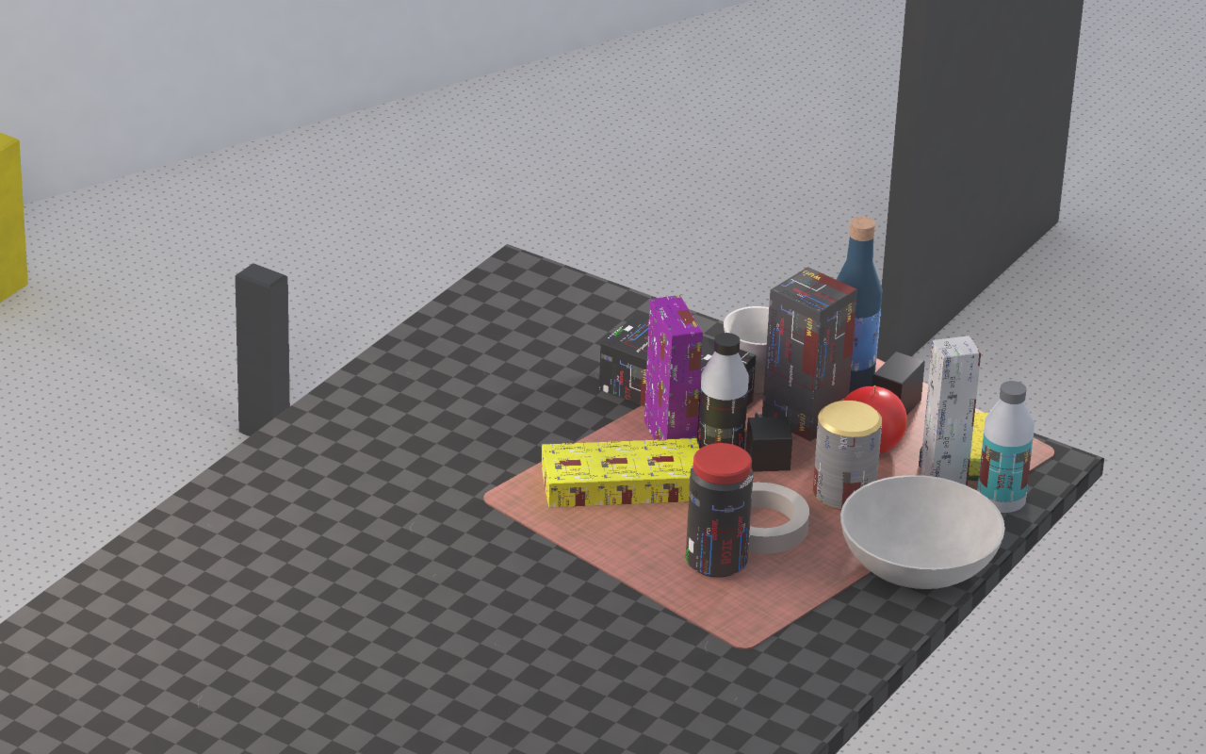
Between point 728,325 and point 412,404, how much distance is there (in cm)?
39.9

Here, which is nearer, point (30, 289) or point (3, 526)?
point (3, 526)

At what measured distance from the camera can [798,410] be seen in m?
4.443

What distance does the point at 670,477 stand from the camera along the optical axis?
169.95 inches

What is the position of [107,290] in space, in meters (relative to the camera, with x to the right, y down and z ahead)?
(-0.843, -0.147, 6.324)

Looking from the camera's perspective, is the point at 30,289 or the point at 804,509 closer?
the point at 804,509

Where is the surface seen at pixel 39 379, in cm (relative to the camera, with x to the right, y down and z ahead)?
(-92.4, 0.4, 608.5)

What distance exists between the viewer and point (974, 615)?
18.434 ft

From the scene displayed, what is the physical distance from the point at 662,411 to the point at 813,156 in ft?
8.085

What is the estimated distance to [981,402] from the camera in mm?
6118

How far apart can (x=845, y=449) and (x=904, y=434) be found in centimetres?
16.3

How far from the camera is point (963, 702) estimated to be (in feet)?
17.840

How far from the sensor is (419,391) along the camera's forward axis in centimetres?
452.1

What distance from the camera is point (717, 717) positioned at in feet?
13.121

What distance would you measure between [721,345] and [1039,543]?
62.62 inches

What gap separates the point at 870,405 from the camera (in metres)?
4.390

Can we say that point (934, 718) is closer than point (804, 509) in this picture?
No

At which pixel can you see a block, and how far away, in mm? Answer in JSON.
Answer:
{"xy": [902, 379], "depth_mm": 4466}
